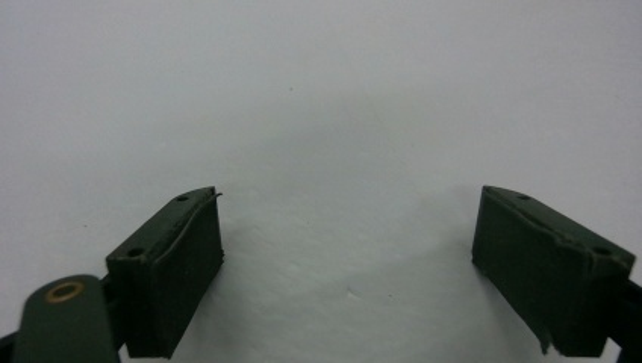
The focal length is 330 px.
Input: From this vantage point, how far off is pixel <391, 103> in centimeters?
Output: 13
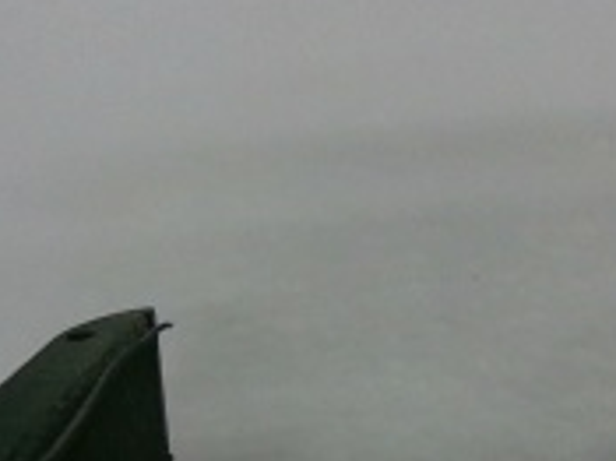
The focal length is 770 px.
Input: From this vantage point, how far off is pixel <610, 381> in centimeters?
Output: 11
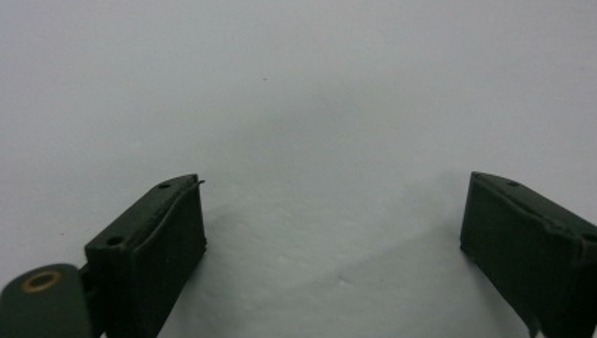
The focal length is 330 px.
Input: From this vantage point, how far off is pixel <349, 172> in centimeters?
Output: 11
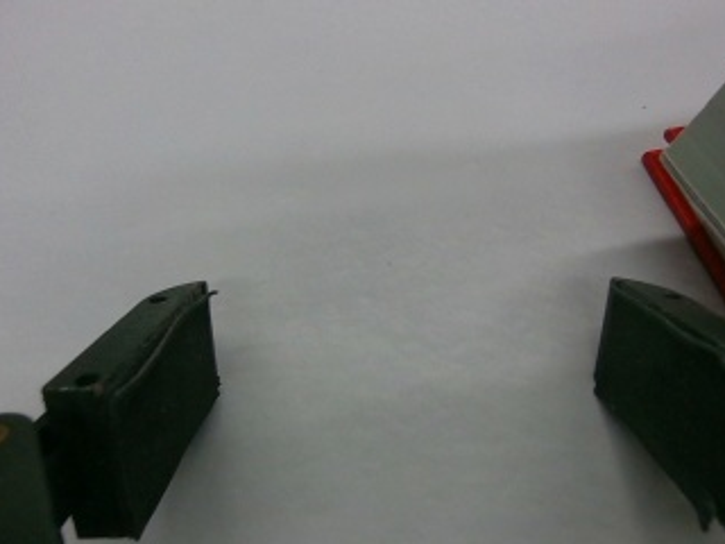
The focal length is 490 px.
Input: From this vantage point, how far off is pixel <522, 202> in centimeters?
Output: 12
